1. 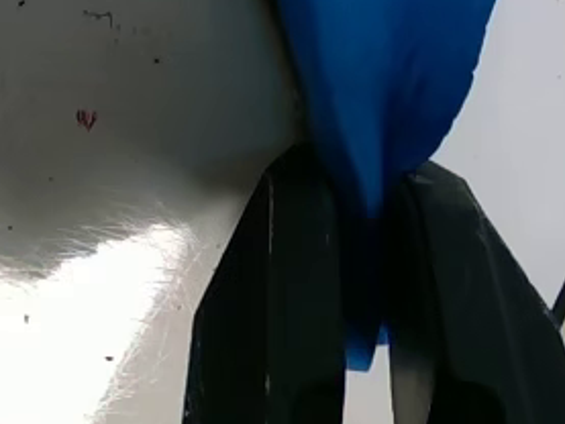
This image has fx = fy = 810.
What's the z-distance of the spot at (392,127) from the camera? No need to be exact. approximately 0.11 m
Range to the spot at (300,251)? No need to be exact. approximately 0.10 m
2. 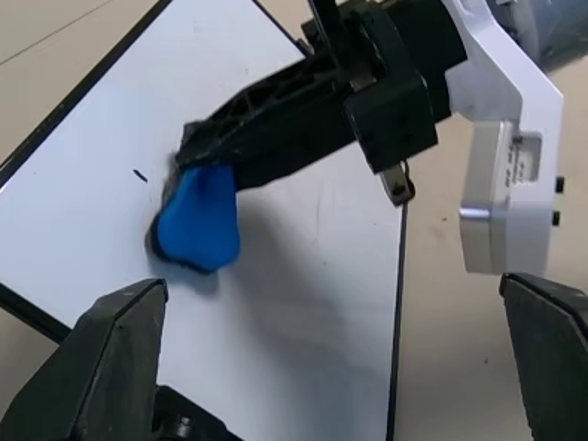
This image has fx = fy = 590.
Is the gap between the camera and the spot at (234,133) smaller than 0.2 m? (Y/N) N
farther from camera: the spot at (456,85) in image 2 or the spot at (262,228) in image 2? the spot at (262,228) in image 2
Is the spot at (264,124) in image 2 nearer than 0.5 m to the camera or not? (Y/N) Y
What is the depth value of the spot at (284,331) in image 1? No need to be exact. approximately 0.08 m
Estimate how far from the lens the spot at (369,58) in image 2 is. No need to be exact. approximately 0.23 m
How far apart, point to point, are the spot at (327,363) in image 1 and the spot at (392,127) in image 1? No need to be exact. approximately 0.04 m
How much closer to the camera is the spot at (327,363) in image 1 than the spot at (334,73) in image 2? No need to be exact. 0.15 m
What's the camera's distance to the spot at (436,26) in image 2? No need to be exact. approximately 0.23 m
